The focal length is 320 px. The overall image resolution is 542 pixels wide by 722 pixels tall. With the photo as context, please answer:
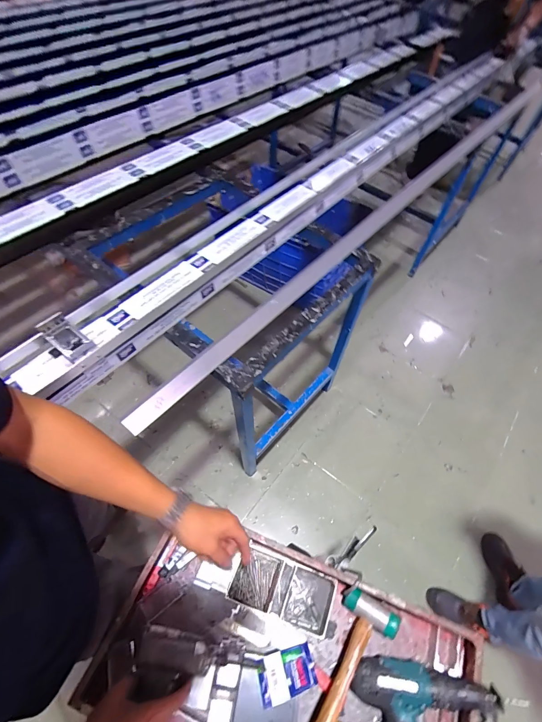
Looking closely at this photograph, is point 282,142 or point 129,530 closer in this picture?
point 129,530

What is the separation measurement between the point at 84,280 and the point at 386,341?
1767 millimetres

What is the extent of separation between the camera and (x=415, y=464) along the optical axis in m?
1.393

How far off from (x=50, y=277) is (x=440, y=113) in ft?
6.912

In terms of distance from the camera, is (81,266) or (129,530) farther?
(81,266)

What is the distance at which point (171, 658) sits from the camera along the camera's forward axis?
0.448 metres

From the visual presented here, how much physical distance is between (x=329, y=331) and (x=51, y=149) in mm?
1297

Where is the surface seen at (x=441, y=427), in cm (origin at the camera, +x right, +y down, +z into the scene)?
(85.9, 34.3, 149.5)

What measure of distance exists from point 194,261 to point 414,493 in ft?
4.172

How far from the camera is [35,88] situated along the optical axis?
131.5 centimetres

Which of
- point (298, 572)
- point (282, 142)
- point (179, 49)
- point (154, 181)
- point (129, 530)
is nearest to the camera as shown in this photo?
point (298, 572)

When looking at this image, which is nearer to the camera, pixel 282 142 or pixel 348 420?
pixel 348 420

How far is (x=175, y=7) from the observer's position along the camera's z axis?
1.821m

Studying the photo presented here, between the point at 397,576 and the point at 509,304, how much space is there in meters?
1.774

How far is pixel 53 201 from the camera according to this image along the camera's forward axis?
3.211ft

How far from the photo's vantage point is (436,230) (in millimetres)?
1764

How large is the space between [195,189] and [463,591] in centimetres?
174.8

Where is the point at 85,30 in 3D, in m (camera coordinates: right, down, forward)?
(-0.801, -1.436, 1.631)

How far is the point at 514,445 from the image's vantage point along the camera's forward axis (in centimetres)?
142.9

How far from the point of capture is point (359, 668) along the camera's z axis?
0.524 meters

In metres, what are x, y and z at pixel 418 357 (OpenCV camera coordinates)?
(0.818, -0.002, 1.695)

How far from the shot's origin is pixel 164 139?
1263 mm

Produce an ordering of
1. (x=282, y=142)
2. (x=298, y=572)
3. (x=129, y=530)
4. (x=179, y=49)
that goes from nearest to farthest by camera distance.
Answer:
(x=298, y=572), (x=129, y=530), (x=179, y=49), (x=282, y=142)
